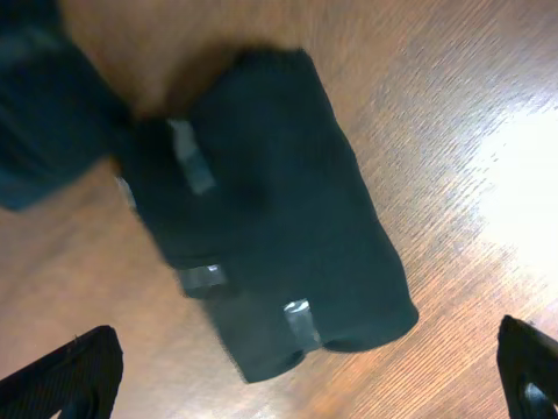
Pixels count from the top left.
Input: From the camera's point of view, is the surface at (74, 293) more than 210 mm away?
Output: Yes
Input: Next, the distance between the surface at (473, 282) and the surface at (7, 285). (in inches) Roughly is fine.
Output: 13
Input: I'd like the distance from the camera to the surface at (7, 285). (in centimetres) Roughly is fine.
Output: 29
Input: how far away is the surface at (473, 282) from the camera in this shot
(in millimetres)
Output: 253
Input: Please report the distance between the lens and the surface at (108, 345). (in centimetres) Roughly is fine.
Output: 9
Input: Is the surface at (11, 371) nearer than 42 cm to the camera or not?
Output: Yes
